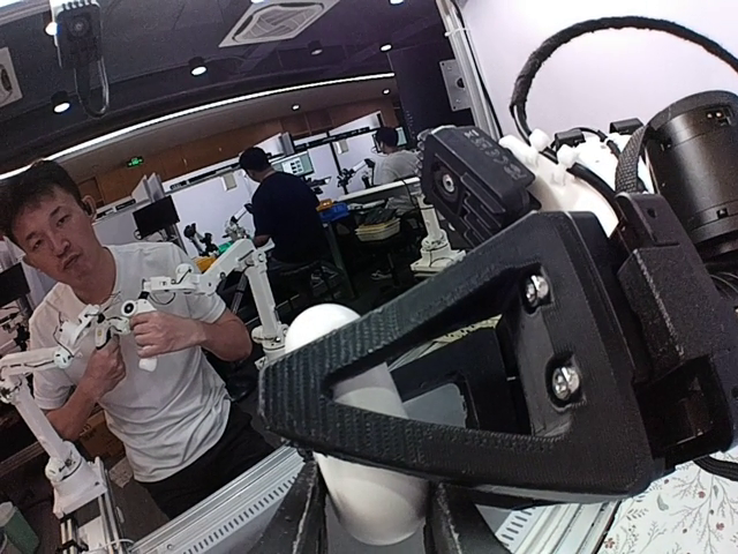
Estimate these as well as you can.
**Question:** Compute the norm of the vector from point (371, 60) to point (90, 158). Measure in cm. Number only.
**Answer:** 392.4

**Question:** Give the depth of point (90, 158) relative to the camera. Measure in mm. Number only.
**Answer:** 4049

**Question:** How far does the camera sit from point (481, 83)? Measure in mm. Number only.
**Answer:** 631

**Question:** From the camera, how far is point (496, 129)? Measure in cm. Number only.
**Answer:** 64.1

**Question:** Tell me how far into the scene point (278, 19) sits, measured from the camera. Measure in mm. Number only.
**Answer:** 3229

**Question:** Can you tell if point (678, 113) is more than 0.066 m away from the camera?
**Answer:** yes

